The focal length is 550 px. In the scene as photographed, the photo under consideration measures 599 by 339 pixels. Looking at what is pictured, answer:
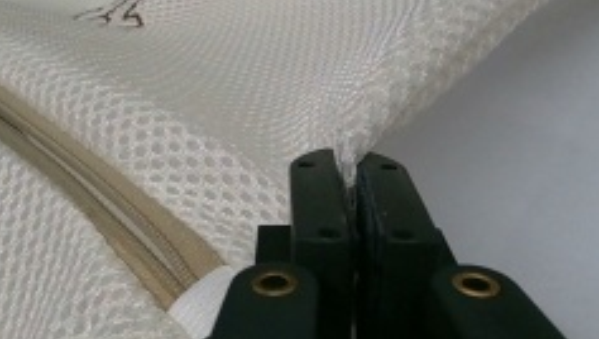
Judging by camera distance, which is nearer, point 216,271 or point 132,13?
point 216,271

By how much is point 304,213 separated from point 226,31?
156 mm

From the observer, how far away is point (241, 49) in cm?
21.1

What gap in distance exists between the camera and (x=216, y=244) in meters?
0.112

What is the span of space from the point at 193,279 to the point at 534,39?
6.96 inches

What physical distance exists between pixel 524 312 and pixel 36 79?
0.157 m

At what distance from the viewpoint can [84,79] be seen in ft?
0.540

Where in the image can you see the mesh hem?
[367, 112]

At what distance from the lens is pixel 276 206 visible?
0.111 meters

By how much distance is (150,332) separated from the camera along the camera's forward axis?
0.103 metres

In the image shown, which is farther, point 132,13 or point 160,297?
point 132,13

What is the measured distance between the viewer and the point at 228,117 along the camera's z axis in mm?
163

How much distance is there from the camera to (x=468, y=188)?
18.1cm

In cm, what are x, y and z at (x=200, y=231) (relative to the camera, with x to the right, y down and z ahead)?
(-2.1, 1.3, 11.5)

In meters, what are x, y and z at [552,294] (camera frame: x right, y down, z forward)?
(0.072, 0.035, 0.155)

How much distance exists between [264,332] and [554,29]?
0.674ft

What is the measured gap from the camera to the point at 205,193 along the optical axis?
122 mm

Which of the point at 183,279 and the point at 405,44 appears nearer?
the point at 183,279
